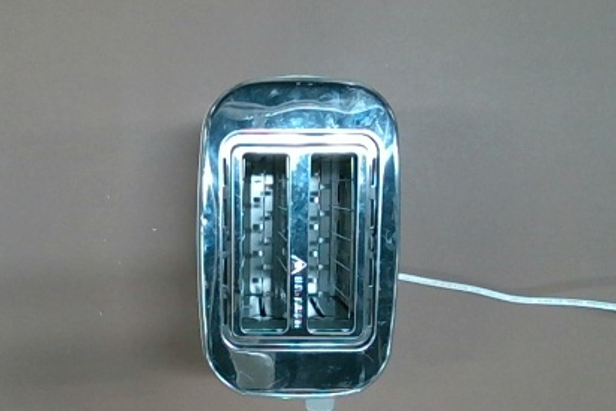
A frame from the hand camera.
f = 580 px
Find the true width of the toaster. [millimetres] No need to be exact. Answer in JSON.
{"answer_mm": 155}
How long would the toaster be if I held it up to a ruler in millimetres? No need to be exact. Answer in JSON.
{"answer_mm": 245}
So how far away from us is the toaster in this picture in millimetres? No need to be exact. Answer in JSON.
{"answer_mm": 442}
